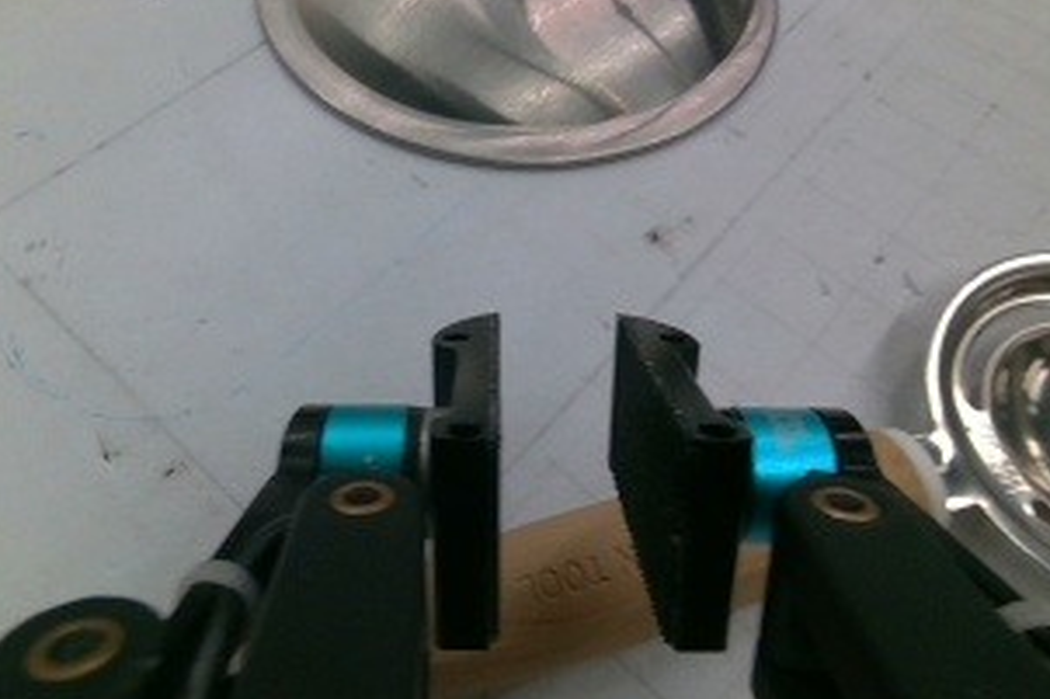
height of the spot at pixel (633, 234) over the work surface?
0.0 inches
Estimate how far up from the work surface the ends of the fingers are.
1.5 inches
